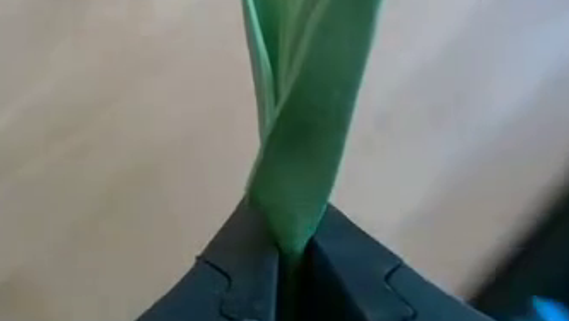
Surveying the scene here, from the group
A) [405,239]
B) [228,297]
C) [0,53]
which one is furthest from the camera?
[405,239]

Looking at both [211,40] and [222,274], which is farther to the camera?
[211,40]

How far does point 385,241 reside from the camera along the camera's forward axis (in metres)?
0.26

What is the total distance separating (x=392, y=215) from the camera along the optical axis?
10.30 inches

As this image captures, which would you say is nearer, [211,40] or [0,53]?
[0,53]

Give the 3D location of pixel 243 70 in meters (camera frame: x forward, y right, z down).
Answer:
(0.230, -0.018, -0.038)

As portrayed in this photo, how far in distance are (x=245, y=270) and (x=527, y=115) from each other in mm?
247

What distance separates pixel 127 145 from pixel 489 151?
17.1cm

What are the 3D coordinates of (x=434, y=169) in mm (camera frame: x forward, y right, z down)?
(267, 68, 4)

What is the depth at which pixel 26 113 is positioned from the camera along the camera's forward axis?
200mm

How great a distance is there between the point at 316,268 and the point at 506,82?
0.760 feet

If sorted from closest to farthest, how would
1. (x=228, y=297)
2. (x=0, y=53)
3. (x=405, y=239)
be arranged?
(x=228, y=297)
(x=0, y=53)
(x=405, y=239)

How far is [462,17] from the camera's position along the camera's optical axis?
265mm

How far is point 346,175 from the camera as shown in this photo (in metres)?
0.25

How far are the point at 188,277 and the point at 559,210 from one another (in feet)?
0.88

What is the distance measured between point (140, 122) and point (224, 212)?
52 millimetres

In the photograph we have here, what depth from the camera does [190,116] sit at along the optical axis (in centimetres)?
22.3

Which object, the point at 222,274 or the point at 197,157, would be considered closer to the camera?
the point at 222,274

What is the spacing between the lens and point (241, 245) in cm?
7.8

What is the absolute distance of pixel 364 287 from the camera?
0.07 m

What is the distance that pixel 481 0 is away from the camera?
268 millimetres

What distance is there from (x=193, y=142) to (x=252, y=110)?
28mm

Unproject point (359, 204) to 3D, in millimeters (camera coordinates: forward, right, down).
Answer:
(255, 32, 19)
